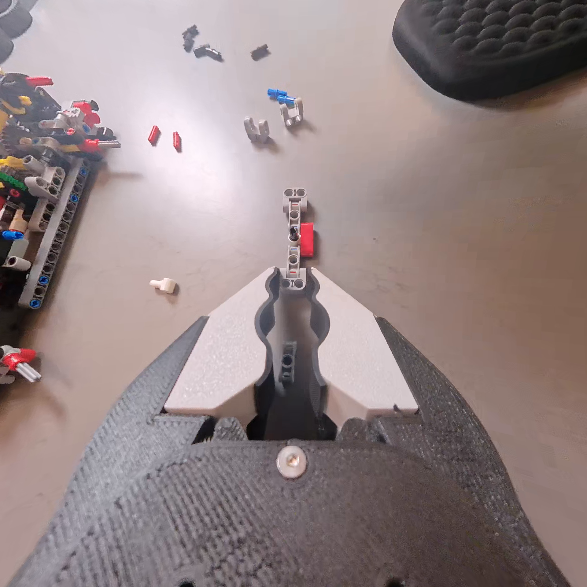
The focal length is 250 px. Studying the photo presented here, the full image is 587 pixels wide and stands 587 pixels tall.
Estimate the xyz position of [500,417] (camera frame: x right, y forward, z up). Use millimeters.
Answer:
(105, 125, -63)

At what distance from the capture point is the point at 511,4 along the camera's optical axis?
182 mm

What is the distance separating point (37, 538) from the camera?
12.7 centimetres

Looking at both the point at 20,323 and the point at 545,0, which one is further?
the point at 545,0

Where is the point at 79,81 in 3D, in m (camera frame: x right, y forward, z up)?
(-0.203, 0.233, 0.201)

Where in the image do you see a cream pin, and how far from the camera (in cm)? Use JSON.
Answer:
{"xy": [163, 285], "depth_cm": 15.5}

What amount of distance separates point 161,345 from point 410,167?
205 mm

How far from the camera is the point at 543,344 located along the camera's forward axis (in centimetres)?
13.3

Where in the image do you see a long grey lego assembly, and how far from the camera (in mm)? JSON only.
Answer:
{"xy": [294, 219], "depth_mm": 160}

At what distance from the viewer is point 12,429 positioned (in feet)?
0.47

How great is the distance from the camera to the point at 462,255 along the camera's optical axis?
0.497ft

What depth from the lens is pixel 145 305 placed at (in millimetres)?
160

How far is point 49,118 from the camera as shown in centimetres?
18.5

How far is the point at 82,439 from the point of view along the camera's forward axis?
0.457 feet

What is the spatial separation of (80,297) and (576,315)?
0.30m

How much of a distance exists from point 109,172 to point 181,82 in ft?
0.35

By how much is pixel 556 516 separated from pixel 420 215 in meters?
0.16

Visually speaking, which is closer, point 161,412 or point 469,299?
point 161,412

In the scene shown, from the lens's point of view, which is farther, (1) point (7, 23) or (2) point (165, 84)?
(1) point (7, 23)
